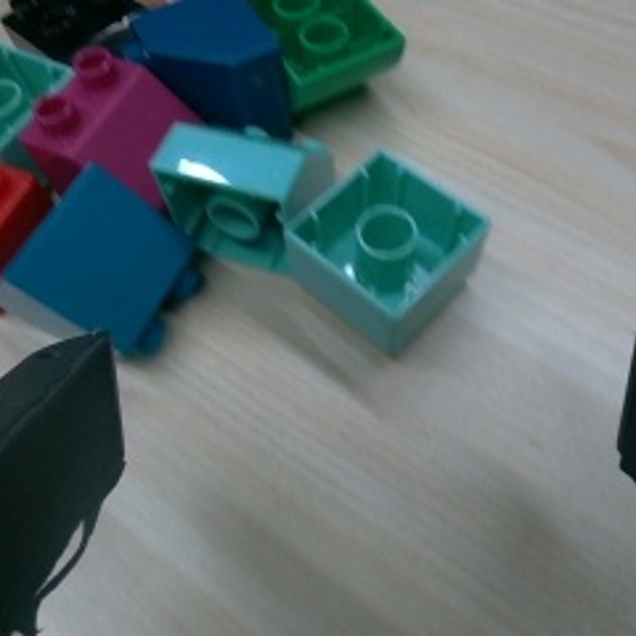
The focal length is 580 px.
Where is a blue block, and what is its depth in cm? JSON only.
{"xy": [205, 46], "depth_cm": 14.2}
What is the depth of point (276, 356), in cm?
13.7
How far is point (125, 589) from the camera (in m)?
0.115
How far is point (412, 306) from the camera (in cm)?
11.6
